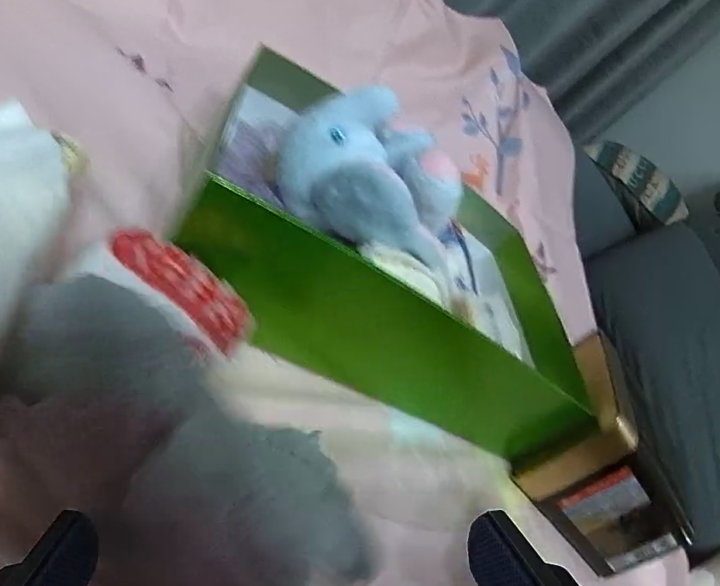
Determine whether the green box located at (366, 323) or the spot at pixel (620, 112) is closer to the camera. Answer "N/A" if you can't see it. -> green box located at (366, 323)
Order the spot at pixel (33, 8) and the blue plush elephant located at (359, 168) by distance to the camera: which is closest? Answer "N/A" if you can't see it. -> blue plush elephant located at (359, 168)
